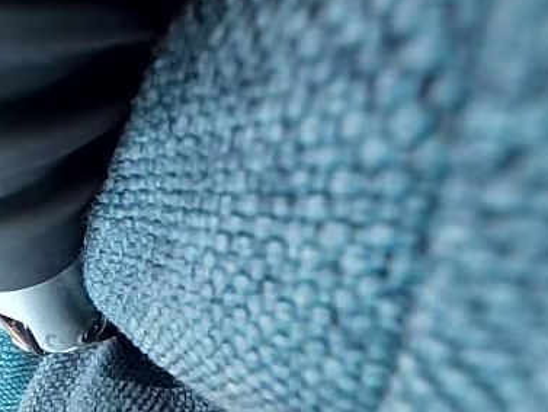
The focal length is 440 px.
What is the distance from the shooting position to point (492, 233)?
41mm

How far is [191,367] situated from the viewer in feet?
0.181

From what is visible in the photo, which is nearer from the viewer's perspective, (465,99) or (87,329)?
(465,99)

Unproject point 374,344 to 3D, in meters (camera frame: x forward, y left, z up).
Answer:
(0.045, -0.010, -0.014)

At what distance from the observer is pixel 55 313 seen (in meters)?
0.075

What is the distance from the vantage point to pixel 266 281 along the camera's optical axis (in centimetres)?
4.7

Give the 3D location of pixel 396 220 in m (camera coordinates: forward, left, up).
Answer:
(0.044, -0.011, -0.001)

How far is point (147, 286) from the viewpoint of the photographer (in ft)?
0.189

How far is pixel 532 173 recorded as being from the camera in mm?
39

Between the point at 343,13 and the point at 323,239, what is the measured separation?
0.83 inches

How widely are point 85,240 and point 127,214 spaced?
0.047 feet

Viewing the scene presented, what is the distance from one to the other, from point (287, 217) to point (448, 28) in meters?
0.021

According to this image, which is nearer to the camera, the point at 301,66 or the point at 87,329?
the point at 301,66

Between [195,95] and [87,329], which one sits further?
[87,329]

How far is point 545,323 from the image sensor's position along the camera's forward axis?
1.52 inches

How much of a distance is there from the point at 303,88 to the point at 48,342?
71 millimetres

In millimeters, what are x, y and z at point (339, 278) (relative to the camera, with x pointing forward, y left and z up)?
(45, -6, -7)

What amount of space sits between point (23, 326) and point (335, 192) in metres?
0.075

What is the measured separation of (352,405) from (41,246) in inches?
1.98

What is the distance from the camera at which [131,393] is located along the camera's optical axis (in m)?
0.068

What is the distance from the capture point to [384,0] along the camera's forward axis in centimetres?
4.2
